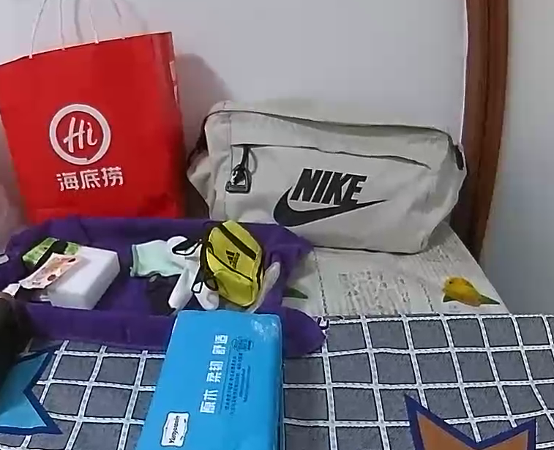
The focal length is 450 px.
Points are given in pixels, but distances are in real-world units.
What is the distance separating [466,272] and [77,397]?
1.610 feet

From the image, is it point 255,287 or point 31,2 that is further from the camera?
point 31,2

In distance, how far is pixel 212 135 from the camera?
599mm

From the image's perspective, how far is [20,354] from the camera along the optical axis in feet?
1.27

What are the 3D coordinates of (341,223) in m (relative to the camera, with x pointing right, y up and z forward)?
(0.082, 0.004, 0.572)

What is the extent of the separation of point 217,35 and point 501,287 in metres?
0.60

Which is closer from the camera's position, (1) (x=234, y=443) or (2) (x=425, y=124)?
(1) (x=234, y=443)

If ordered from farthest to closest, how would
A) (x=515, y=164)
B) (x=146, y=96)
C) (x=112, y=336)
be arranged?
(x=515, y=164), (x=146, y=96), (x=112, y=336)

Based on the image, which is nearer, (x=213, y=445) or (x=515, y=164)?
(x=213, y=445)

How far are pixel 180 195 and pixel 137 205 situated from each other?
6.1 cm

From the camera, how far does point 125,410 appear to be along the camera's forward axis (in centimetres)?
33.7

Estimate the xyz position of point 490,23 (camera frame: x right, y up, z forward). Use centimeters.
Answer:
(35.8, 34.3, 62.7)

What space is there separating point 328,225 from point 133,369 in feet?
1.00

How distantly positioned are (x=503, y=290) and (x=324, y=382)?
48.7 centimetres

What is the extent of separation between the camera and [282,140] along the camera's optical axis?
0.57 meters

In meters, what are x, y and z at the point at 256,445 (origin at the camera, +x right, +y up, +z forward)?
(-0.009, -0.135, 0.255)

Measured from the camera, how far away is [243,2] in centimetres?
62.3

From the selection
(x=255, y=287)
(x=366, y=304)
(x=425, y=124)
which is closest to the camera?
(x=255, y=287)

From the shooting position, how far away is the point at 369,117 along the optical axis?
0.58 m

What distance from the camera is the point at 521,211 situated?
25.64 inches

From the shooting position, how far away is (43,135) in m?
0.54

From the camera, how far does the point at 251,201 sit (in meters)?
0.57

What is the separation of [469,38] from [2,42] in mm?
742
